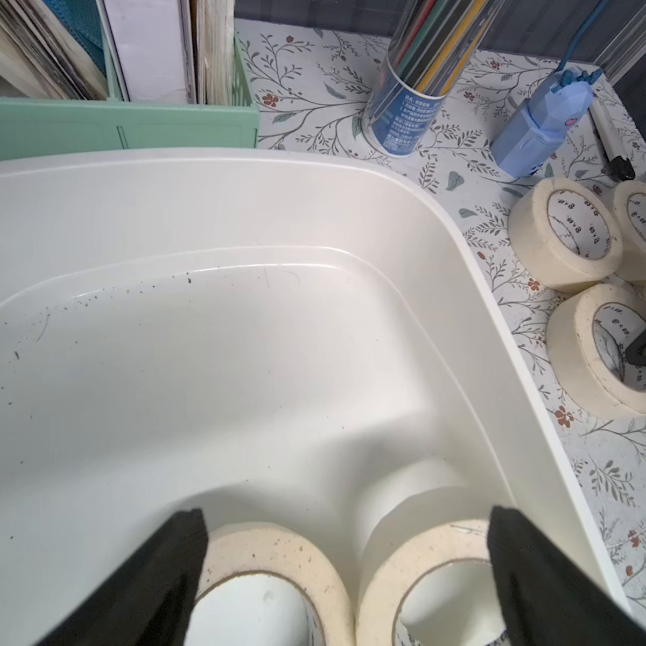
How far should the hand move laterally to line up with the tape roll near x=563, y=245?
21.9 cm to the right
